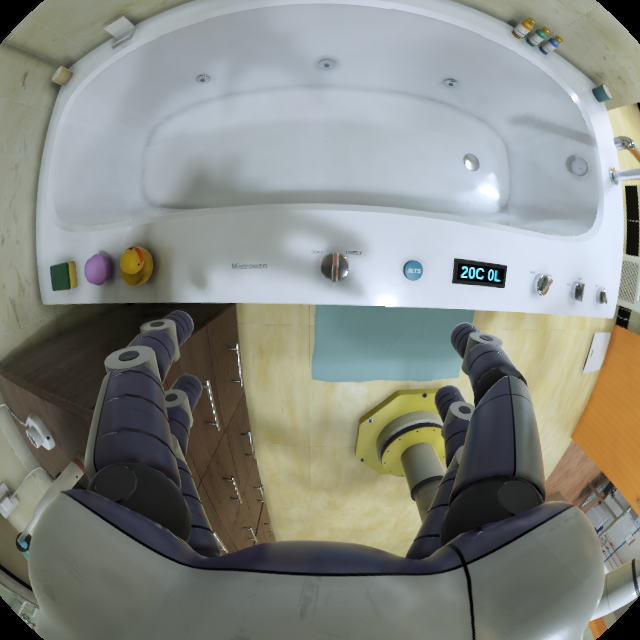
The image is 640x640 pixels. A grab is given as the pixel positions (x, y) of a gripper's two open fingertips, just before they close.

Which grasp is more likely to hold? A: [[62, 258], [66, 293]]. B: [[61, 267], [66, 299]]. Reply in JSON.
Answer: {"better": "A", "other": "finger_hits_object"}

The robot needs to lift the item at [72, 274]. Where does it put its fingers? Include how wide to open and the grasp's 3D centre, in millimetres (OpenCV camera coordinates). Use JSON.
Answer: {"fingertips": [[64, 259], [68, 292]], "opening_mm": 84, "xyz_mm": [-628, -109, 399]}

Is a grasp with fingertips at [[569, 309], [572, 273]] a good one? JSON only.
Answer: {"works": false, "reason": "slips"}

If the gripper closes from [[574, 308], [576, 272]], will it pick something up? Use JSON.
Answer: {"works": true}

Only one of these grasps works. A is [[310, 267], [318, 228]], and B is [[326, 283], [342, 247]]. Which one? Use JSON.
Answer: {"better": "B", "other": "misses"}

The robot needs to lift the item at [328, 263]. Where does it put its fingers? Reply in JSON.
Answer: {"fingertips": [[314, 273], [353, 257]]}

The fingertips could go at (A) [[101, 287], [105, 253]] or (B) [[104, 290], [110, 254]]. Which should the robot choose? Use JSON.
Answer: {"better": "A", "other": "slips"}

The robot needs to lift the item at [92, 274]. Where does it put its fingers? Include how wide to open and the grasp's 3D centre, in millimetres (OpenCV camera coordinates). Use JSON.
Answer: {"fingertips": [[101, 248], [101, 289]], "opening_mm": 87, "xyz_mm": [-447, -103, 376]}

